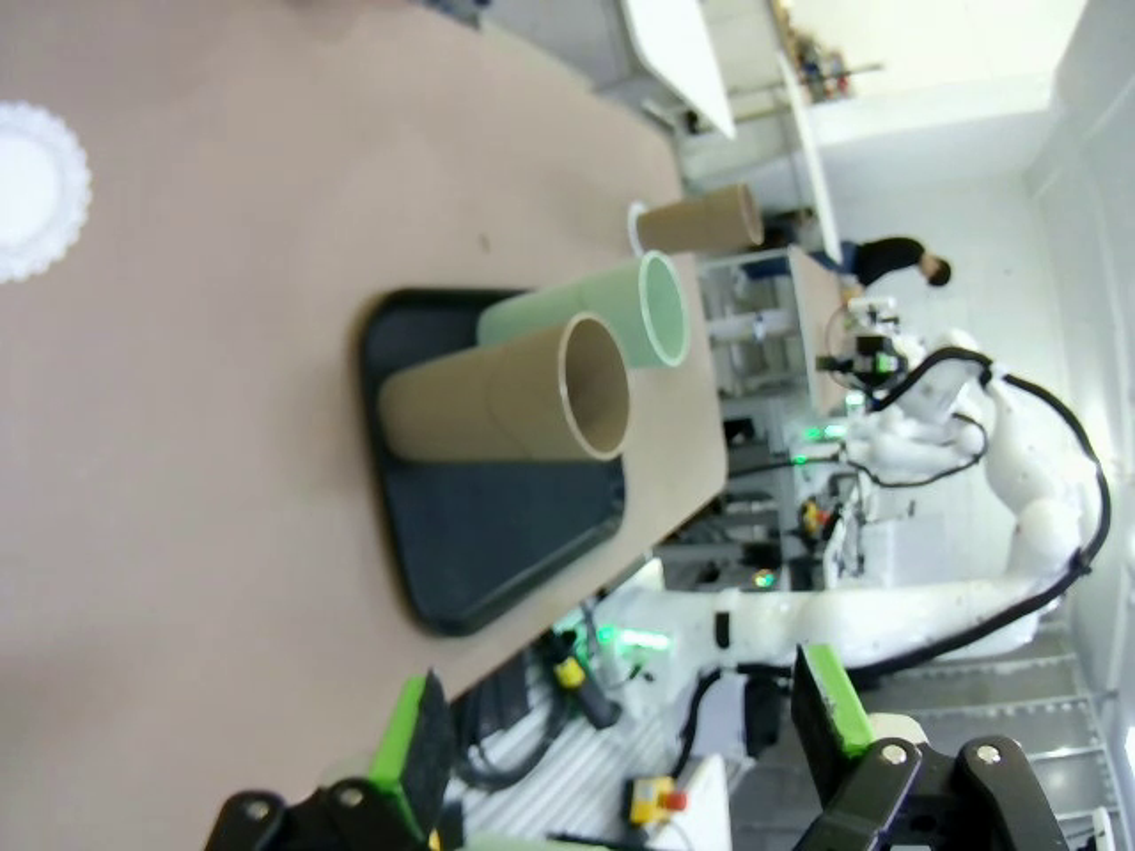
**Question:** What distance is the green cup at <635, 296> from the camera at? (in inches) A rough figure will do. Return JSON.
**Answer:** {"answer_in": 18}

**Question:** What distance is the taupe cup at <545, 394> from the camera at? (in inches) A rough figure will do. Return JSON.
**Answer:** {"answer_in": 14}

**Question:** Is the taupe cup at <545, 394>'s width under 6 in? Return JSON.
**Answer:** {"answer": true}

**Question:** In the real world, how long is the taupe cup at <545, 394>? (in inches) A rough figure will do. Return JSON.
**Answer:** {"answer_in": 7}

